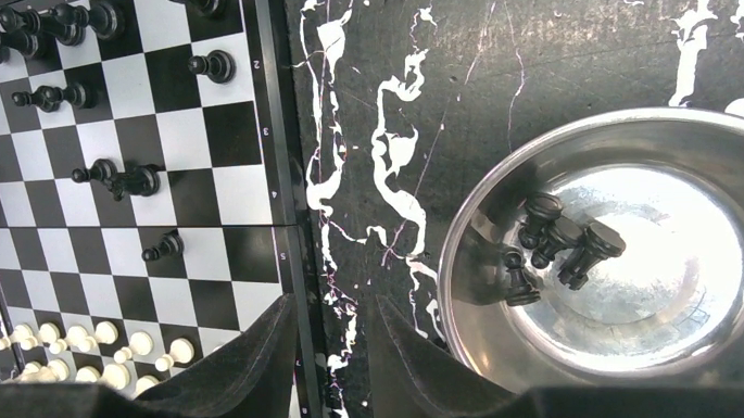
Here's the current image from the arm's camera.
If a marble started at the black pawn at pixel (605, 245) and rolled straight toward the left edge of the photo, would it cross the photo's centre line?
Answer: Yes
If this photo were placed immediately to the left of another photo, would the black pawn be closer to the join than to this photo's outer edge?
Answer: Yes
